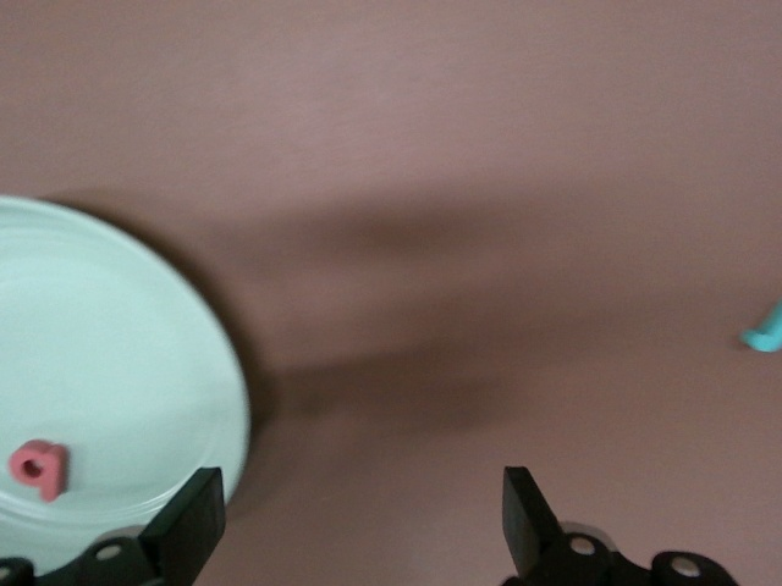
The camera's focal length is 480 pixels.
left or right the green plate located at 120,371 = left
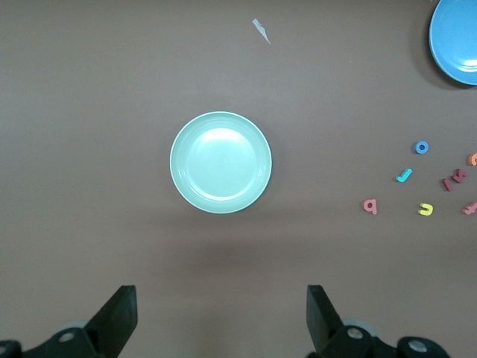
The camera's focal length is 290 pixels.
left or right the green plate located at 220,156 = left
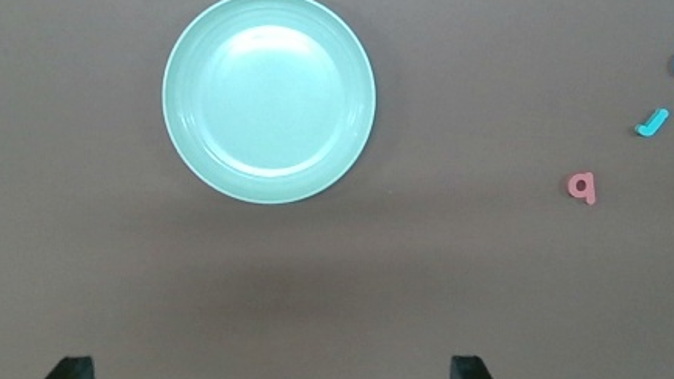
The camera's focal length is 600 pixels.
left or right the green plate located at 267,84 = left
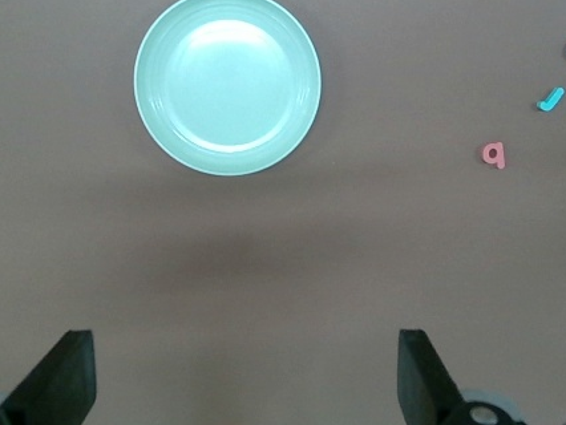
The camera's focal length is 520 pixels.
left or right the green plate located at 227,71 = left
